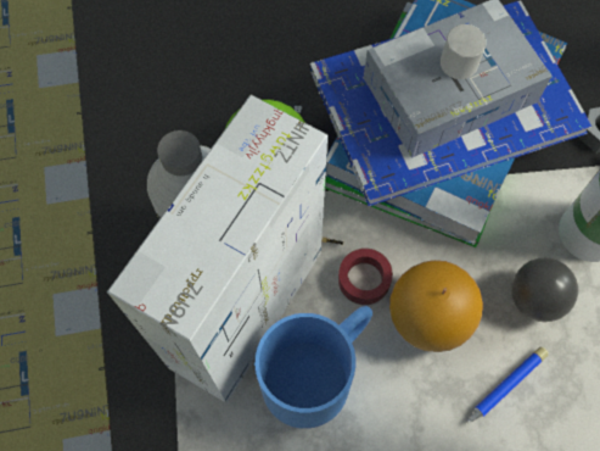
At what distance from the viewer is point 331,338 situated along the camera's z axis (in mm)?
606

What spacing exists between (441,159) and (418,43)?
0.340ft

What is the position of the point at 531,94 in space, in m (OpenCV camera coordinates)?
(0.207, -0.117, 0.659)

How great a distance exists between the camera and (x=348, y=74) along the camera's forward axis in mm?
697

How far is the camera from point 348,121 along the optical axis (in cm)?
67.7

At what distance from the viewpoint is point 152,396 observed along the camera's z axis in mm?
639

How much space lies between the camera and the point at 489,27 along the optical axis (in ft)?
2.177

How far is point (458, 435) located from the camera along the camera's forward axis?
24.47 inches

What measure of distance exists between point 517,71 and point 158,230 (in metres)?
0.361

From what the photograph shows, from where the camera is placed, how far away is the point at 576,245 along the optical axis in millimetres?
670

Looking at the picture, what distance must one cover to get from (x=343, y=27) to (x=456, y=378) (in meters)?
0.384

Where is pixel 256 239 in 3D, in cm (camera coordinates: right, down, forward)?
(-2.7, 0.9, 45.7)

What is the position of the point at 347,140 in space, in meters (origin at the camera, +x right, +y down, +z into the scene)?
(0.043, -0.076, 0.669)

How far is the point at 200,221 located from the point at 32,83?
1349 millimetres

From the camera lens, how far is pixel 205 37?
2.572 ft

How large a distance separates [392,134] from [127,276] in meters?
0.313

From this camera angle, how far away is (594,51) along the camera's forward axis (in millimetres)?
776
